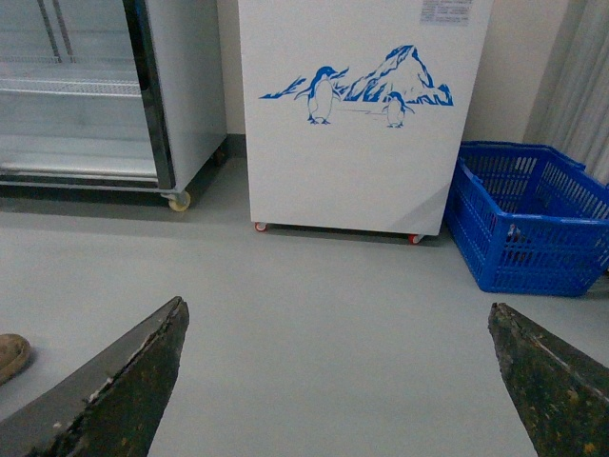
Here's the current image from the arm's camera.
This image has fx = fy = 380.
Input: I want the one farther from the camera, the spot at [529, 335] or the spot at [161, 149].
A) the spot at [161, 149] B) the spot at [529, 335]
Output: A
Input: Does the spot at [250, 139] or the spot at [184, 313] sit farther from the camera?
A) the spot at [250, 139] B) the spot at [184, 313]
Output: A
Input: The spot at [463, 290] and the spot at [255, 231]: which is further from the camera?
A) the spot at [463, 290] B) the spot at [255, 231]
Output: B
Input: Is the gap between the camera and the spot at [32, 404] smaller than 0.087 meters?
A) No B) Yes
Output: B
Input: Any idea how far the spot at [463, 290] is from the spot at [32, 404]?
A) 1.88 meters B) 0.90 meters
Output: B
